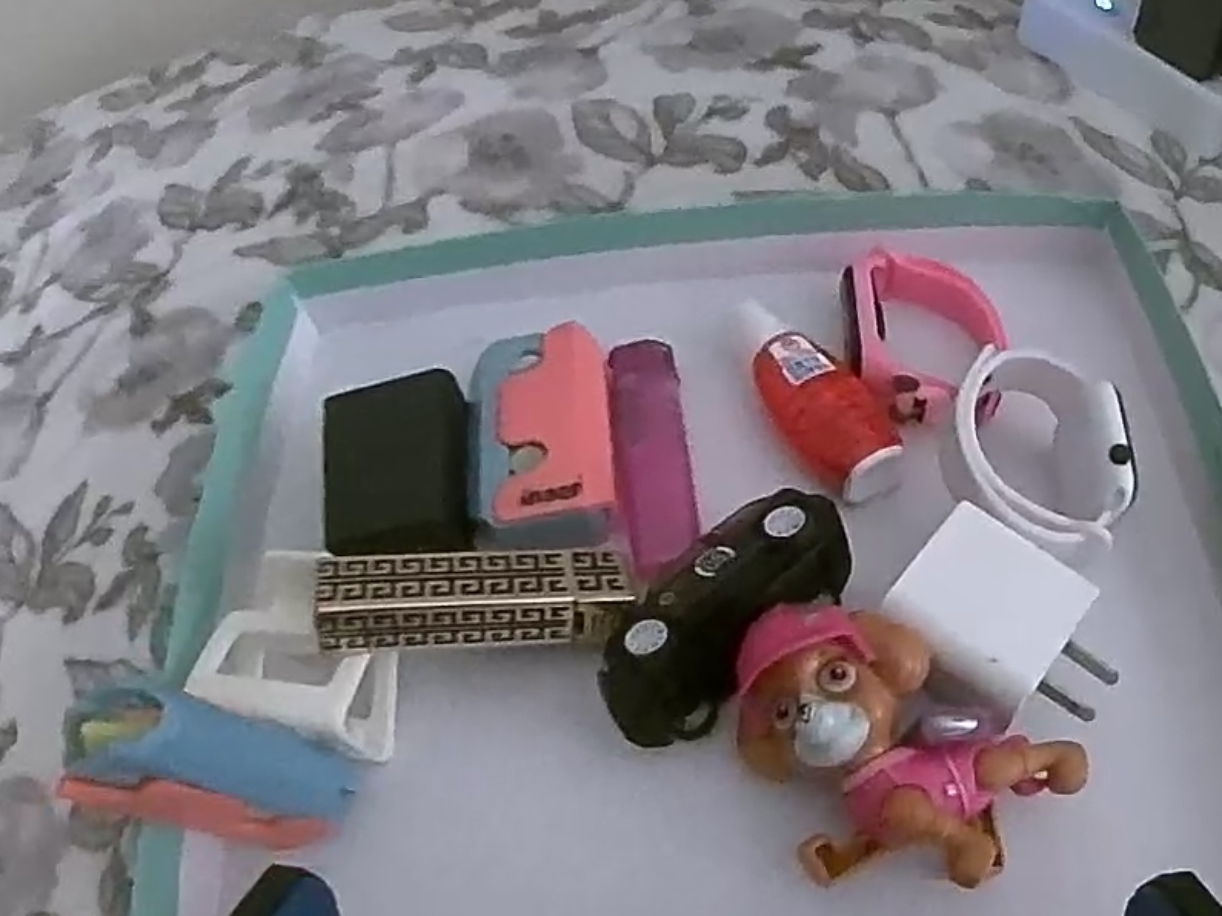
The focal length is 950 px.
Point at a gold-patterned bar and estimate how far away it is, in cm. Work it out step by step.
Pixel: (488, 592)
Endpoints: (314, 603), (635, 596)
Apparent size = √((635 − 314)² + (603 − 596)²) = 321 px
Real size ≈ 7.8 cm
Depth = focal length × real size ÷ apparent size = 950 × 7.8 ÷ 321 = 23.1 cm
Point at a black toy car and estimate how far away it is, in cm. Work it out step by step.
Pixel: (778, 550)
Endpoints: (617, 723), (834, 503)
Apparent size = √((834 − 617)² + (723 − 503)²) = 309 px
Real size ≈ 7.3 cm
Depth = focal length × real size ÷ apparent size = 950 × 7.3 ÷ 309 = 22.4 cm
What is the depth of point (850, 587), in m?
0.25
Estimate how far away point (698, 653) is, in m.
0.21
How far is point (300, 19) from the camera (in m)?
0.45
